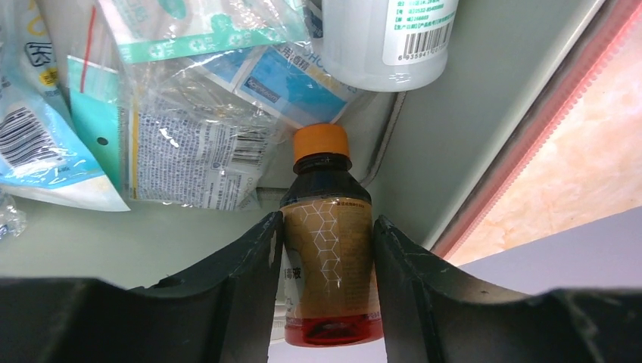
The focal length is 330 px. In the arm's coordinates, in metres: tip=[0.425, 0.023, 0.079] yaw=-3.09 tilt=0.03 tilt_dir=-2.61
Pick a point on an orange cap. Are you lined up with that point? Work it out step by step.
Orange cap: at (322, 138)
Where the gripper would land: (326, 223)
Offset right in the picture ≈ -0.001 m
Offset up in the picture ≈ 0.029 m
Picture right, in the arm's axes = (cos(yaw), sin(yaw)) = (cos(-3.09), sin(-3.09)) = (-0.999, -0.052)
Picture up, in the arm's axes = (-sin(yaw), cos(yaw)) = (0.052, -0.999)
Move = offset right × picture right + offset up × picture up = -0.001 × (-0.999, -0.052) + 0.029 × (0.052, -0.999) = (0.003, -0.029) m
New position = tip + move = (0.425, 0.023) + (0.003, -0.029) = (0.428, -0.006) m
Distance to move = √(0.003² + (-0.029)²) = 0.029 m
Lined up (within 0.02 m)? 0.029 ≥ 0.02, so no
